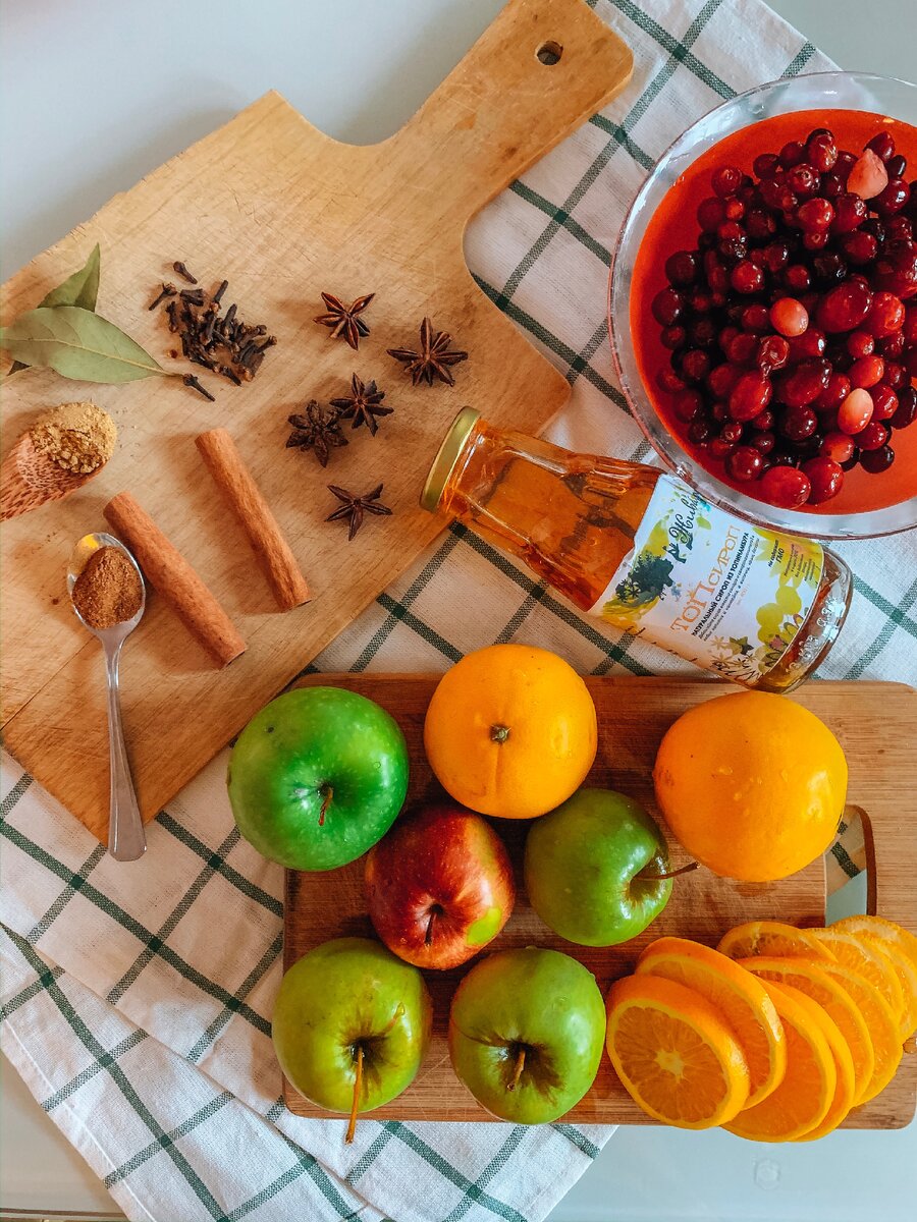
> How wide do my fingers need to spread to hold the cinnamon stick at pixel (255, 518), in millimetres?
15
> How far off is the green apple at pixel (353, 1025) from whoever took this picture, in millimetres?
516
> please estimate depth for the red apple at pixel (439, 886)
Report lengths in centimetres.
52.2
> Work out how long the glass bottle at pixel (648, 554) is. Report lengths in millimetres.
184
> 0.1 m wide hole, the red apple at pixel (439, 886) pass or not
yep
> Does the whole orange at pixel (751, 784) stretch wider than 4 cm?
yep
